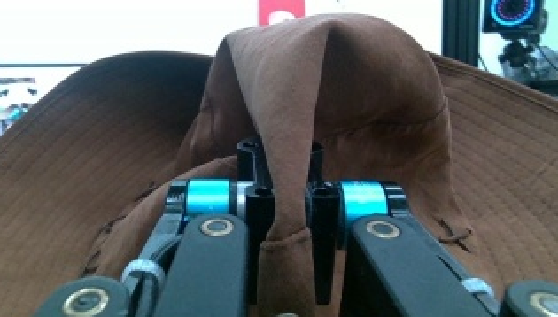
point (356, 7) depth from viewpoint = 315 centimetres
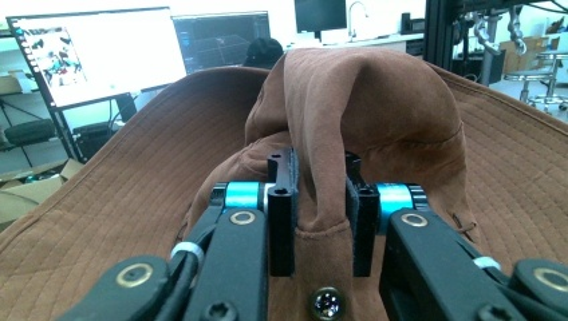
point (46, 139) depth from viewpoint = 214 centimetres
